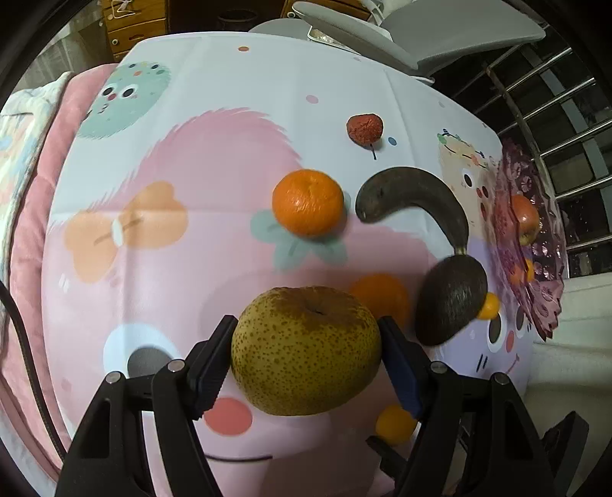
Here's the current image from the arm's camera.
The camera's distance to the spot at pixel 142,351 comes out to 0.120 metres.
The camera's distance to the spot at pixel 248,317 comes out to 0.092 metres.
The camera's distance to the spot at pixel 185,220 comes out to 0.141 metres.
The camera's distance to the spot at pixel 338,231 comes out to 0.170 metres.
